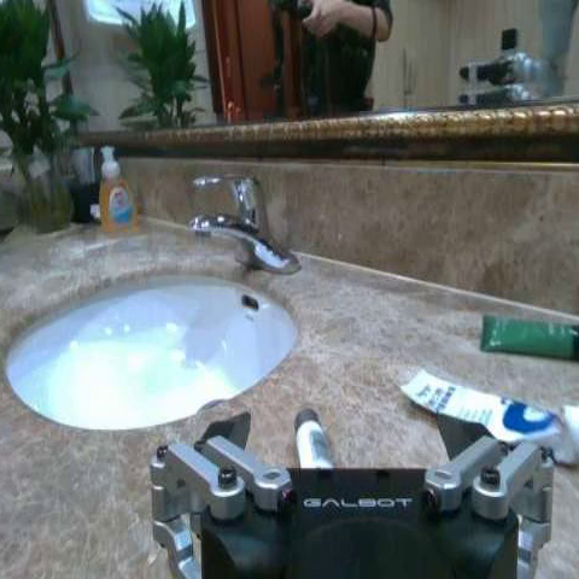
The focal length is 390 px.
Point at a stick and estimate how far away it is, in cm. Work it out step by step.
Location: (310, 438)
Endpoints: (296, 442), (326, 436)
Span in pixels = √((326 − 296)² + (442 − 436)²) = 31 px
True span ≈ 2.2 cm
Distance from the camera = focal length × true span ÷ span in pixels = 390 × 2.2 ÷ 31 = 27.7 cm
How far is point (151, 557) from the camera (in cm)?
25.3
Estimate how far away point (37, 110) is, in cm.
102.6
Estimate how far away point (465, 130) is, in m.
0.471
